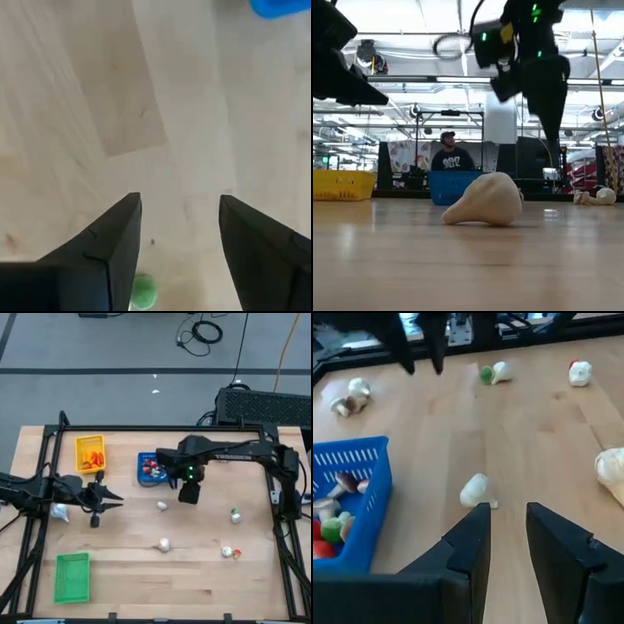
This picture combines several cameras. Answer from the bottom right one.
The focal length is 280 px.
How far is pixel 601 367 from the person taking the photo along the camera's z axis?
0.474 metres

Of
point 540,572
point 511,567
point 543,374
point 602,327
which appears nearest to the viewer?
point 540,572

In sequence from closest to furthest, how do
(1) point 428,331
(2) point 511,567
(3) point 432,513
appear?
(2) point 511,567
(1) point 428,331
(3) point 432,513

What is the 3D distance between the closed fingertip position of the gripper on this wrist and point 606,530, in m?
0.185

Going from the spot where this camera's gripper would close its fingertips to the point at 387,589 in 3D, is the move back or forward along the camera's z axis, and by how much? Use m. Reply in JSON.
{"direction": "back", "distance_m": 0.074}

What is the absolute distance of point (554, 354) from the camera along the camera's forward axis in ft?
1.772

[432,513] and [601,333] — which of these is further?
[601,333]

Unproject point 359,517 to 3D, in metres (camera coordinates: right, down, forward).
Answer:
(-0.089, 0.040, 0.233)

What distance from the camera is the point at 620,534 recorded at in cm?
24.6

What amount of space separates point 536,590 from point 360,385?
17.34 inches

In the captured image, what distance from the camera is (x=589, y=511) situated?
26.9 centimetres

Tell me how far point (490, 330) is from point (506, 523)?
0.458 m

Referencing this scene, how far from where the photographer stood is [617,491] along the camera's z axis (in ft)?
0.861

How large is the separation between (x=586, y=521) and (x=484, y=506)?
19.8cm

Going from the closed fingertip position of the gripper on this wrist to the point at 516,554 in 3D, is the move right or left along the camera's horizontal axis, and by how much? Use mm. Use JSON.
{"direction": "right", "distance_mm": 27}

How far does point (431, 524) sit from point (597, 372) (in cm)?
38.5

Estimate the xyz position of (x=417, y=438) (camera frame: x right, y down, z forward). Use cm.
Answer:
(-7.2, -4.2, 40.0)

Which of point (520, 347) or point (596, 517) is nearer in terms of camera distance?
point (596, 517)

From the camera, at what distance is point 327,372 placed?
2.062ft

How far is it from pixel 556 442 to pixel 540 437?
0.075ft

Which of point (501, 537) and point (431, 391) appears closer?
point (501, 537)

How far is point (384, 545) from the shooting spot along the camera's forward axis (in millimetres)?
278

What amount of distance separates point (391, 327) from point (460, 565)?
0.284 m

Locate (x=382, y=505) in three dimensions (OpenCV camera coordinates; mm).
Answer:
(-90, 40, 299)

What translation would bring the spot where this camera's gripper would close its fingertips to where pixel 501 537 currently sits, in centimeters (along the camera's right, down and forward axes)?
(1.6, 4.5, 15.5)

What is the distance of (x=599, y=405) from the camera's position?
0.394 m

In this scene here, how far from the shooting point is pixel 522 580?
0.756 ft
